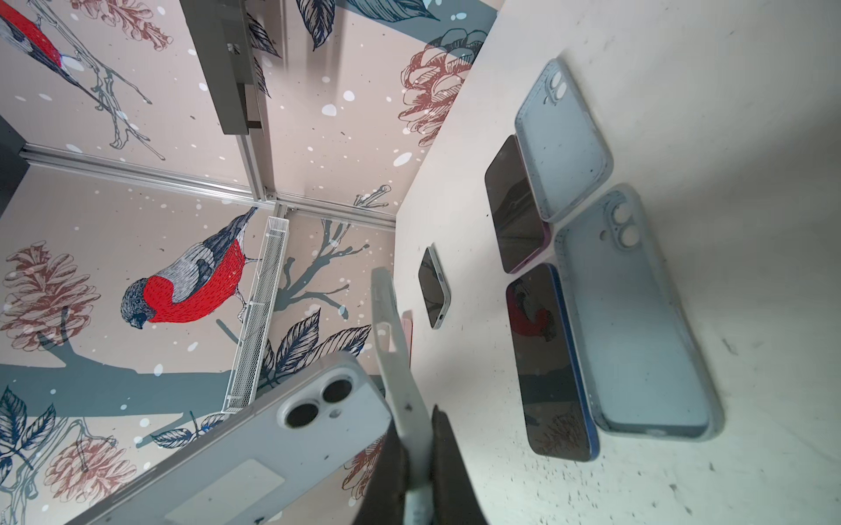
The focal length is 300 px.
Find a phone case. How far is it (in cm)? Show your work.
Position in the image: (646, 378)
Endpoints: (575, 346), (679, 305)
Span in the image = √((679 - 575)² + (346 - 305)²) = 112 px
Physical span ≈ 7.4 cm
Distance from the camera = focal length · physical span / span in the image = 300 · 7.4 / 112 = 19.8 cm
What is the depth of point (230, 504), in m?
0.141
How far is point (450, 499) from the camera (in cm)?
6.2
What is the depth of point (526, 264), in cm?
30.9
